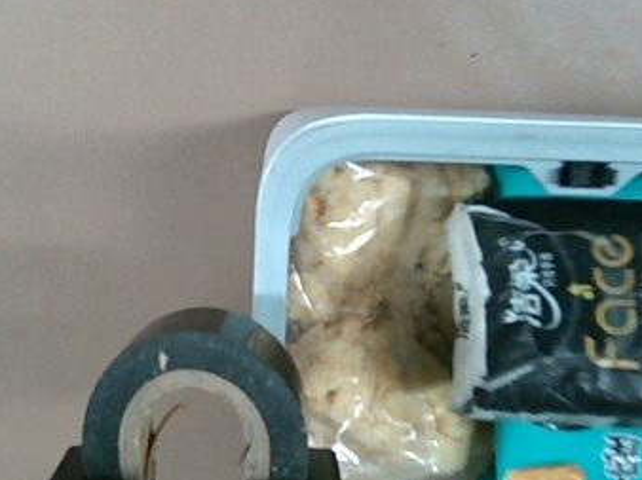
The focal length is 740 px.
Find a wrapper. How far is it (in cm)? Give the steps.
Position in the image: (620, 336)
Opposite edges: (616, 421), (622, 199)
Span in the image = √((622 − 616)² + (421 − 199)²) = 222 px
Real span ≈ 5.2 cm
Depth = focal length × real span / span in the image = 740 × 5.2 / 222 = 17.3 cm
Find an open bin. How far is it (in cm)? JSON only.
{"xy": [278, 188], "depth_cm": 16.6}
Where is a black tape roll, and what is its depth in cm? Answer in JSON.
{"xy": [196, 465], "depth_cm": 31.2}
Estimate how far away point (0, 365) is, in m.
0.304
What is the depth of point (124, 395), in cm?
14.3
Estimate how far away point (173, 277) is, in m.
0.294
